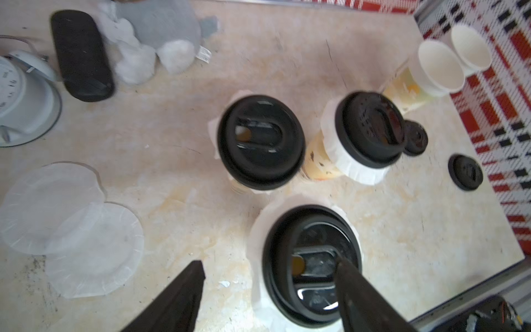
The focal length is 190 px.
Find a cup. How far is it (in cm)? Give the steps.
Position in the image: (430, 75)
Opposite edges: (406, 60), (441, 96)
Size in the image = sqrt((441 - 406)^2 + (96 - 60)^2) = 50 px
Real size ≈ 7.3 cm
Distance from the camera = focal length * real size / size in the image = 190 * 7.3 / 50 = 27.7 cm
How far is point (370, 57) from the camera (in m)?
0.51
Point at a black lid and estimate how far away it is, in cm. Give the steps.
Position in the image: (262, 152)
Opposite edges: (236, 101), (285, 183)
Size in the image = sqrt((285 - 236)^2 + (183 - 101)^2) = 96 px
Real size ≈ 8.3 cm
Distance from the camera = focal length * real size / size in the image = 190 * 8.3 / 96 = 16.4 cm
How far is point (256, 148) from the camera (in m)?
0.16
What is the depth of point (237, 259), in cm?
30.6
